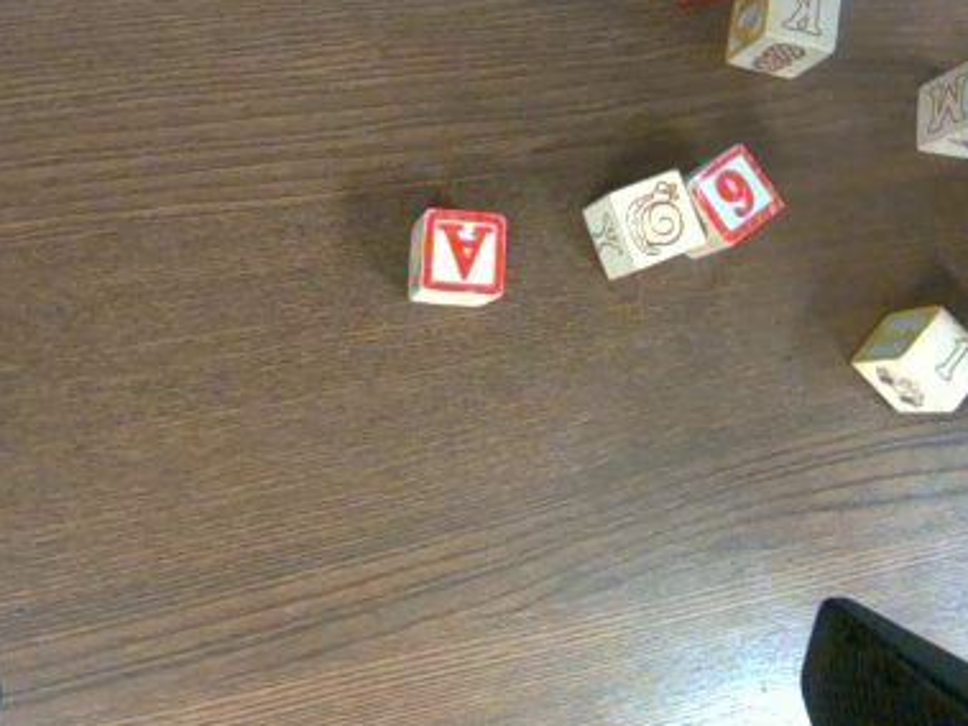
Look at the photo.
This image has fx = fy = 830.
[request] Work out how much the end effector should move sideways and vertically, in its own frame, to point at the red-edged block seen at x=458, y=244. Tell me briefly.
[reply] The gripper should go 1.9 cm right and 2.1 cm down.
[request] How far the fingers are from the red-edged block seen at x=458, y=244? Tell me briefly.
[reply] 21.3 cm away.
